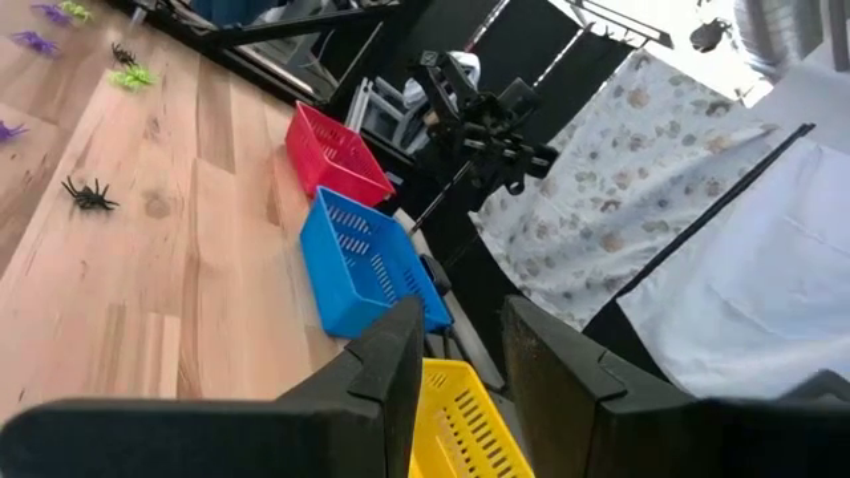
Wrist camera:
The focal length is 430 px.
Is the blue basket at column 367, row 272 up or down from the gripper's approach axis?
Down.
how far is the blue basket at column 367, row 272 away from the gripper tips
Around 37.4 centimetres.
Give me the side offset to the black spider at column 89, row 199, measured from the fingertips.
24.9 centimetres to the left.
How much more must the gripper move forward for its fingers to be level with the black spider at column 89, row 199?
Around 19.4 centimetres.
